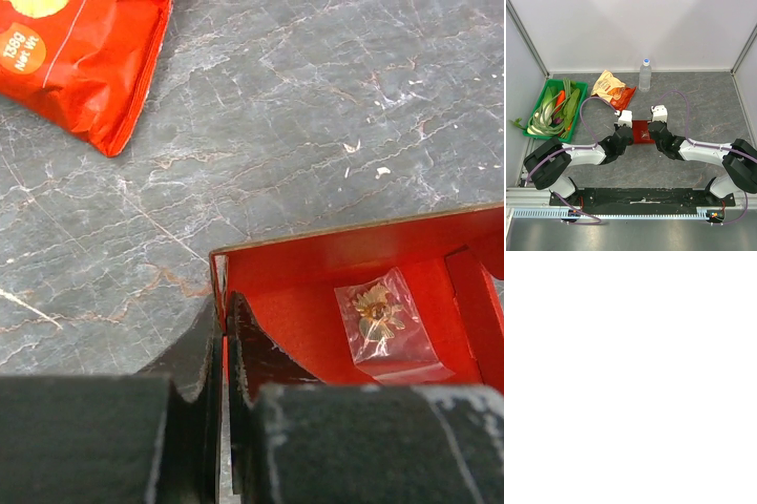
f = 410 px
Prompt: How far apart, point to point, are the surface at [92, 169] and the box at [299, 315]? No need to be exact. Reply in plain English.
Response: The vector from the surface at [92, 169] to the box at [299, 315] has a length of 15 cm.

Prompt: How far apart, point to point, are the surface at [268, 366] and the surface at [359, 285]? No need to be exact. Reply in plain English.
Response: The vector from the surface at [268, 366] to the surface at [359, 285] has a length of 15 cm.

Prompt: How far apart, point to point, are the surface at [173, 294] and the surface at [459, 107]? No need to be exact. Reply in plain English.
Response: The vector from the surface at [173, 294] to the surface at [459, 107] has a length of 23 cm.

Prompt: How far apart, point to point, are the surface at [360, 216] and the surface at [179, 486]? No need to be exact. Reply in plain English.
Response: The vector from the surface at [360, 216] to the surface at [179, 486] has a length of 22 cm.

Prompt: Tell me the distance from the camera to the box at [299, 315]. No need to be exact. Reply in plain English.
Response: The estimated depth of the box at [299, 315] from the camera is 22 cm.

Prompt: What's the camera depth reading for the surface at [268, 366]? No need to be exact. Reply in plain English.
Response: The surface at [268, 366] lies at roughly 8 cm from the camera.

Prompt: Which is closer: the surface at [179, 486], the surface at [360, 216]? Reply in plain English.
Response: The nearer to the camera, of the surface at [179, 486] and the surface at [360, 216], is the surface at [179, 486].

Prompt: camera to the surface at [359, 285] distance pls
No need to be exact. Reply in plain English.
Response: In this image, the depth of the surface at [359, 285] is roughly 22 cm.

